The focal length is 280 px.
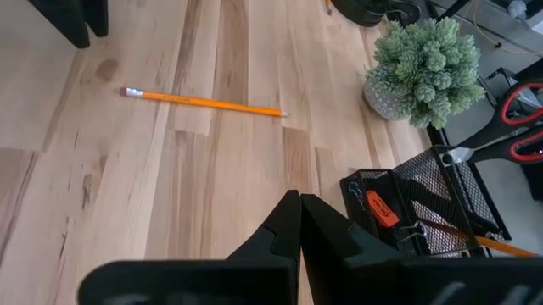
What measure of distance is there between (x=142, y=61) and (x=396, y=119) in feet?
1.150

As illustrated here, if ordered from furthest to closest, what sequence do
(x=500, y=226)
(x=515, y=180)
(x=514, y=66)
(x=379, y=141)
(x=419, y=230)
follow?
(x=514, y=66) > (x=515, y=180) > (x=379, y=141) > (x=419, y=230) > (x=500, y=226)

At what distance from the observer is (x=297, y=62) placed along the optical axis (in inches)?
16.00

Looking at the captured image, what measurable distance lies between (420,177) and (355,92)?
17.5cm

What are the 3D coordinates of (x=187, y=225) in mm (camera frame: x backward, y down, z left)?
(-246, 63, 79)

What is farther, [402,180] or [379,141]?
[379,141]

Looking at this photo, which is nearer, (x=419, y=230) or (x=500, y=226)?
(x=500, y=226)

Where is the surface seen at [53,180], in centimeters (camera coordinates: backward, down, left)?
(-22.0, 2.0, 18.0)

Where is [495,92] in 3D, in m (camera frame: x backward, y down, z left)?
(-2.605, -0.595, -2.087)

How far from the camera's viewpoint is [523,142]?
26.2cm

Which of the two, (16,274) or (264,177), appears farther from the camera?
(264,177)

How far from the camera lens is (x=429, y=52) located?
325mm

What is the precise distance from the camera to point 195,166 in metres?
0.274

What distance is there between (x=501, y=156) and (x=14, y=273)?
0.421 metres

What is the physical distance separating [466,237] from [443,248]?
1.30 inches

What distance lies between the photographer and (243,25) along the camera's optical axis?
0.395 metres

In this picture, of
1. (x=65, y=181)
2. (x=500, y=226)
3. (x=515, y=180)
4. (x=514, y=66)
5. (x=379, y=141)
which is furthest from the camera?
(x=514, y=66)

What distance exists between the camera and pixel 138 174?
249mm

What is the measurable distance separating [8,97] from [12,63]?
0.038 m

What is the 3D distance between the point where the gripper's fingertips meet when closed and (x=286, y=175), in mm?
203

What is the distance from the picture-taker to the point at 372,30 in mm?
540

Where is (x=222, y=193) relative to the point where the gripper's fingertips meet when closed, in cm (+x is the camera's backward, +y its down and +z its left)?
(-16.3, 1.9, 6.4)

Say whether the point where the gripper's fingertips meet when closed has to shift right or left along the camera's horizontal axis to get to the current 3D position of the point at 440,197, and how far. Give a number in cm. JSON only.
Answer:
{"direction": "right", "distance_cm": 16.1}

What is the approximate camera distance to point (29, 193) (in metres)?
0.210

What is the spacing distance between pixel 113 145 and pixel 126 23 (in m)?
0.159

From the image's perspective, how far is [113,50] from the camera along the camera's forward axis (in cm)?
29.3

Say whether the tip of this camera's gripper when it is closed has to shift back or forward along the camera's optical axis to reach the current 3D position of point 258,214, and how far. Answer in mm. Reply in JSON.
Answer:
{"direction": "forward", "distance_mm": 169}
